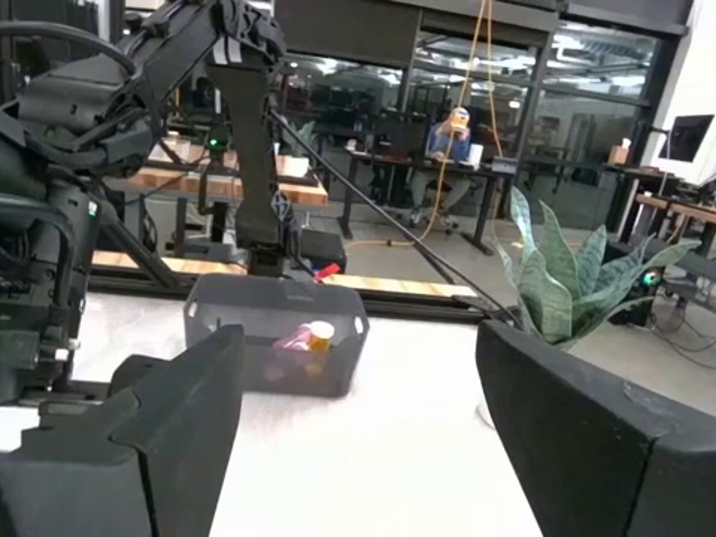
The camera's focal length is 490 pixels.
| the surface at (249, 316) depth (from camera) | 0.6 m. |
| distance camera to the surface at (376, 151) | 3.5 m. |
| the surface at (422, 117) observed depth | 3.5 m. |
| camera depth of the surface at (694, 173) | 3.3 m. |
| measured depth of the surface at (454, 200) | 3.8 m. |
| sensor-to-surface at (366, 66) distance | 3.5 m. |
